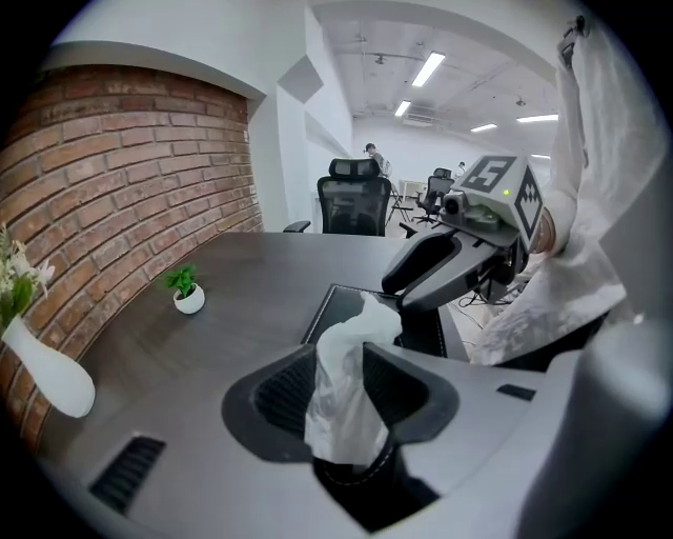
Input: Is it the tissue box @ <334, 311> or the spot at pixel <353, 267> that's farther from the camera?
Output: The spot at pixel <353, 267>
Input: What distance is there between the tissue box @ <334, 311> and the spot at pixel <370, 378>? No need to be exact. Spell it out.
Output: Three inches
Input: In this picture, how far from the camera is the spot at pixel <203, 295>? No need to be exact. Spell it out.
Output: Eleven inches
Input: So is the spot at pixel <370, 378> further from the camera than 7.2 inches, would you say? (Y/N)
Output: N
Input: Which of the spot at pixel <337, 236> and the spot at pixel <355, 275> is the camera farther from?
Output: The spot at pixel <337, 236>
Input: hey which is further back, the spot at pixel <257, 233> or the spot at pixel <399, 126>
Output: The spot at pixel <399, 126>
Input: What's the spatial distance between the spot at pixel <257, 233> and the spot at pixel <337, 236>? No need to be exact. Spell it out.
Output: Thirteen inches
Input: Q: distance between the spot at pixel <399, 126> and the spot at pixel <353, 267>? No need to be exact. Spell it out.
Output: Two hundred twenty-six inches
